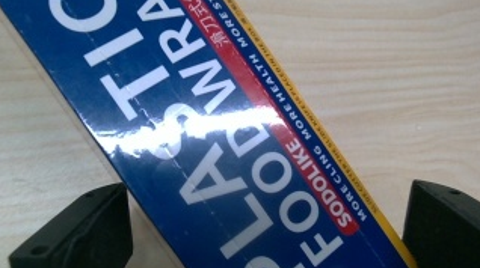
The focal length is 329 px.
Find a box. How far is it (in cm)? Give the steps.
Pixel: (233, 169)
Edge pixels: (159, 231), (310, 125)
Apparent span = sqrt((310 - 159)^2 + (231 - 125)^2) = 184 px
Real span: about 4.3 cm
Distance = focal length * real span / apparent span = 329 * 4.3 / 184 = 7.7 cm
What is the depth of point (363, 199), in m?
0.081
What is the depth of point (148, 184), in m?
0.070
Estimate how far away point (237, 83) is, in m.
0.077
